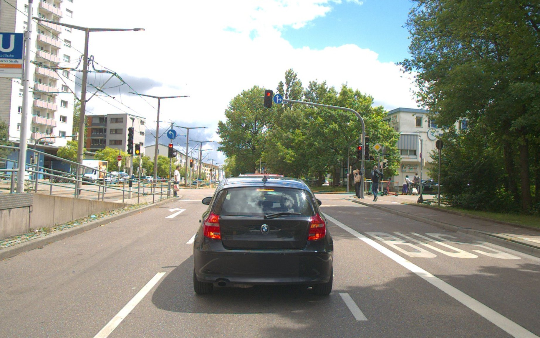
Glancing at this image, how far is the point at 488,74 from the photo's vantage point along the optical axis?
1430 cm

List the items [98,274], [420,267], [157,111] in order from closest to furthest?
[98,274], [420,267], [157,111]

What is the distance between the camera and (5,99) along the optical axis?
260ft

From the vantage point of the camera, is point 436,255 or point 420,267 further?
point 436,255

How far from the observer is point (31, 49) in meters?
9.97

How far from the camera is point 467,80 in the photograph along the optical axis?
14.2m

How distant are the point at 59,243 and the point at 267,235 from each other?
6.30 meters

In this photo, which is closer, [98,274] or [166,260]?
[98,274]

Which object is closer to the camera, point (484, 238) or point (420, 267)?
point (420, 267)

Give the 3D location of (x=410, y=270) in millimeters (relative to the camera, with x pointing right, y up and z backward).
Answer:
(2210, -1516, -7471)

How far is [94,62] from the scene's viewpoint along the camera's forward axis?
94.9 feet

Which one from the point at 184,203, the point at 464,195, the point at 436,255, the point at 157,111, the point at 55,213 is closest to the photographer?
the point at 436,255

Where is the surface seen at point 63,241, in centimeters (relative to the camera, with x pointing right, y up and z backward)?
(-437, -145, -1010)

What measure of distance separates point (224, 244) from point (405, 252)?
5.14 m

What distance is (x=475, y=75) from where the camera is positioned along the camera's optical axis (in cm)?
1398

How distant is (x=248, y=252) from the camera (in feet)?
17.3

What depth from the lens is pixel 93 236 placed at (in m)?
11.0

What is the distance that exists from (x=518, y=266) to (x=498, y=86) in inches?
324

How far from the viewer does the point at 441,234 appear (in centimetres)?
1239

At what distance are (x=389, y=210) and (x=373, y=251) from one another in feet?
36.0

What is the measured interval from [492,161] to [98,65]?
1997 centimetres

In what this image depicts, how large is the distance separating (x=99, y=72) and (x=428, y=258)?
24927 millimetres

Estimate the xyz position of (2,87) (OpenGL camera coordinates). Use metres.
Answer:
(-44.68, 12.97, -79.58)
